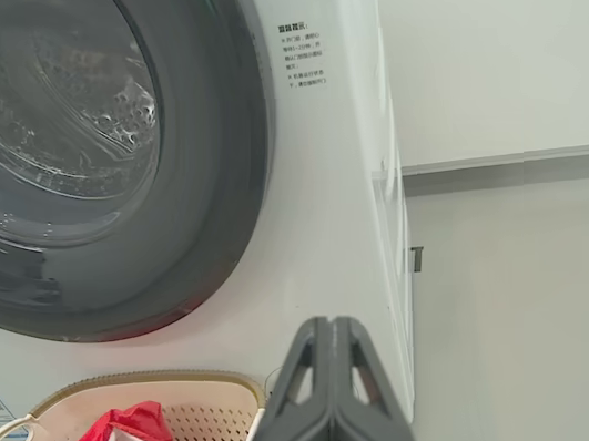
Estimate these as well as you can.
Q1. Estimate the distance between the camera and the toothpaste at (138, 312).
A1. I can't find the toothpaste in this picture.

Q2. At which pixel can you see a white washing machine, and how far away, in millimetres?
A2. (332, 217), 498 millimetres

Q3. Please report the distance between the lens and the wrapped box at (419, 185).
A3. I don't see the wrapped box anywhere in the frame.

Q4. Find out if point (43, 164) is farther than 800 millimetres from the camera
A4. No

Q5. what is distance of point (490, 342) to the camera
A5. Approximately 745 millimetres

